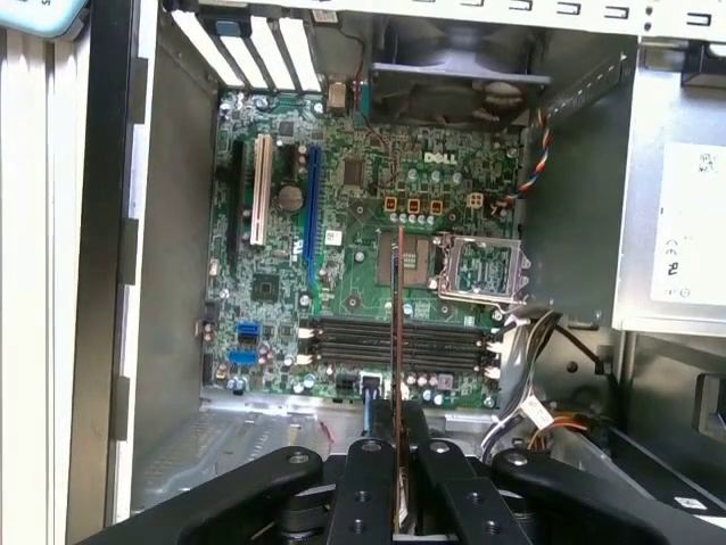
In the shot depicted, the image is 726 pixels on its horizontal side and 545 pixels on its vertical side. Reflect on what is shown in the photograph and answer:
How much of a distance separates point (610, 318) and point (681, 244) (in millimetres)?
50

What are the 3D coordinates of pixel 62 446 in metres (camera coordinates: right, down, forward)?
(-0.259, 0.150, 0.382)

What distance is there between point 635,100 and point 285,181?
244 mm

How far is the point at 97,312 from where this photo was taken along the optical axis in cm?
21.2

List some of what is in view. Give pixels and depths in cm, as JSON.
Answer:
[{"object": "square silver processor socket", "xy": [487, 266], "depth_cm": 36.7}]

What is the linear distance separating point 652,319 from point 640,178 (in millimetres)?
71

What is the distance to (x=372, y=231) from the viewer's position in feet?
1.202

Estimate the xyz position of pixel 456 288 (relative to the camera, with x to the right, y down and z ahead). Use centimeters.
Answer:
(7.5, 1.3, 35.9)

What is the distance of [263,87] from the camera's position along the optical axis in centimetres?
35.7

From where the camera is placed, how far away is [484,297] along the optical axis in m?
0.347

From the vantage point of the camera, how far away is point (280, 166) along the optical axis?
363 mm

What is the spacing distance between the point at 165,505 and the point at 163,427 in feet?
0.814

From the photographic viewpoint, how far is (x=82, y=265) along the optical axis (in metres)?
0.211

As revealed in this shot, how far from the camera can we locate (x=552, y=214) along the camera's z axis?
309 mm

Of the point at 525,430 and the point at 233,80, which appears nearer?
the point at 233,80

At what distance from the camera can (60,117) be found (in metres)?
0.375

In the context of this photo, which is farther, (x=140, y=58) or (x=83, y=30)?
(x=83, y=30)

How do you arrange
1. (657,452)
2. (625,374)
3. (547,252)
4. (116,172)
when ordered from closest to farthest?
1. (116,172)
2. (547,252)
3. (657,452)
4. (625,374)
